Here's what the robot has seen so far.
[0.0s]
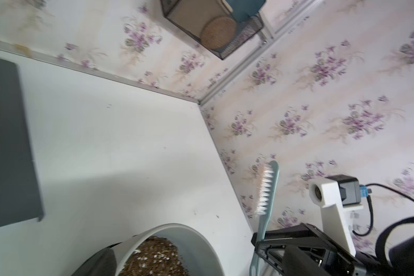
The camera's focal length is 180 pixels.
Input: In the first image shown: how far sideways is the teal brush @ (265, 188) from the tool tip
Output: 0.086 m to the right, approximately.
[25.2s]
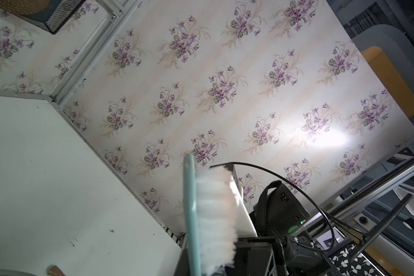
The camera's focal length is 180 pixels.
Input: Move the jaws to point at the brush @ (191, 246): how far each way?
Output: Go 0.004 m to the left and 0.022 m up.
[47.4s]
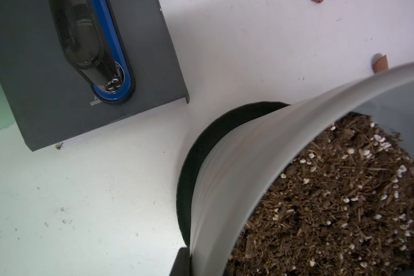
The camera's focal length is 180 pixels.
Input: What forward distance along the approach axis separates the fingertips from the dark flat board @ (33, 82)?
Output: 0.122 m more.
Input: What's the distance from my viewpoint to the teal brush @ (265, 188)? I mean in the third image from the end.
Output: 0.235 m from the camera.
